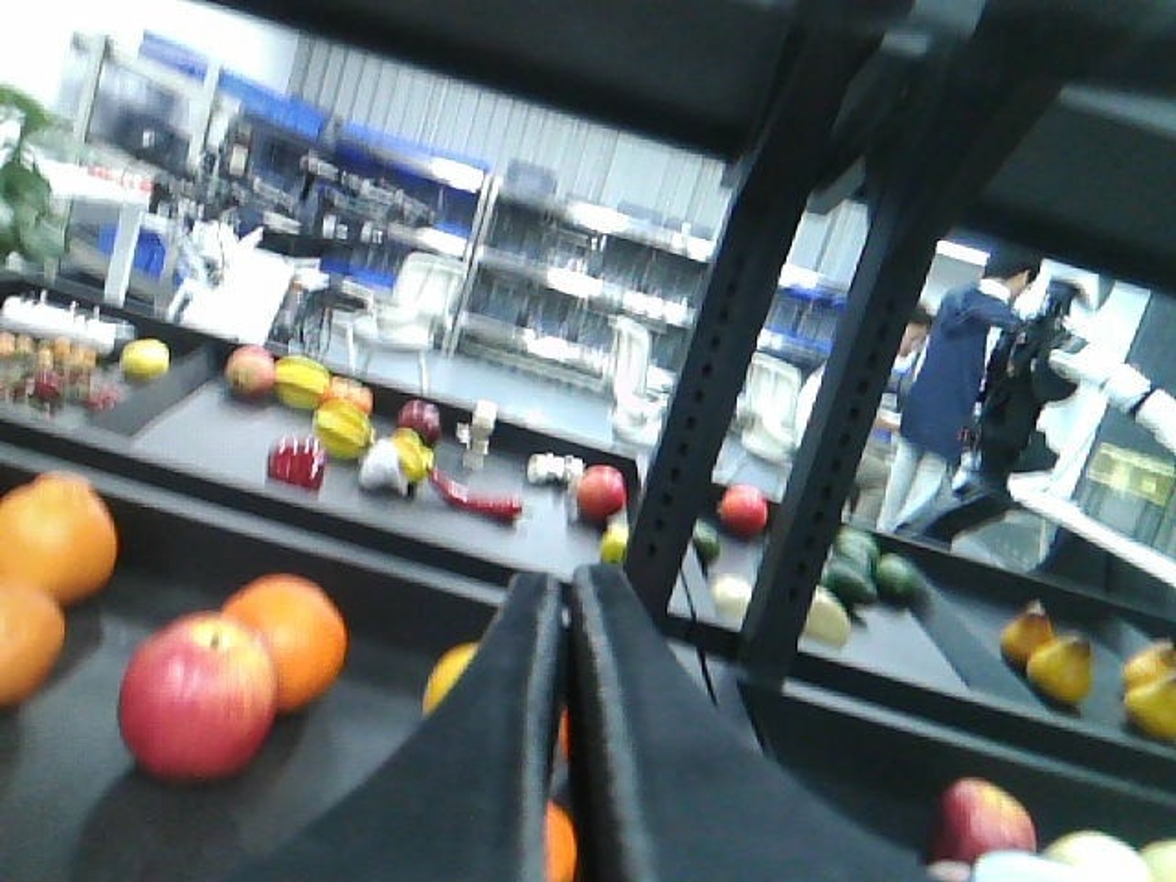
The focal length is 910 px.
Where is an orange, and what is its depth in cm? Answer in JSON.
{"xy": [285, 634], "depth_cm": 64.8}
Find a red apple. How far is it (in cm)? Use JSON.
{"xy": [195, 695], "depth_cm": 54.6}
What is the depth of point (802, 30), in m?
0.758
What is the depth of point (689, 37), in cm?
83.5
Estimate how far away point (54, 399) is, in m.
1.185
